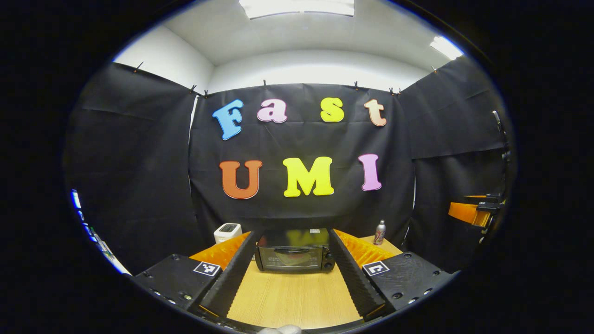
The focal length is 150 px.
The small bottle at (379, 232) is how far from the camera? 642 millimeters
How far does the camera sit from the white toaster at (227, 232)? 675 millimeters
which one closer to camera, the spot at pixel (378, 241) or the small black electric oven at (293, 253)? the small black electric oven at (293, 253)
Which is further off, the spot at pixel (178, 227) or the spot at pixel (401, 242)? the spot at pixel (401, 242)
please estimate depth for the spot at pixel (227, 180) 921 millimeters
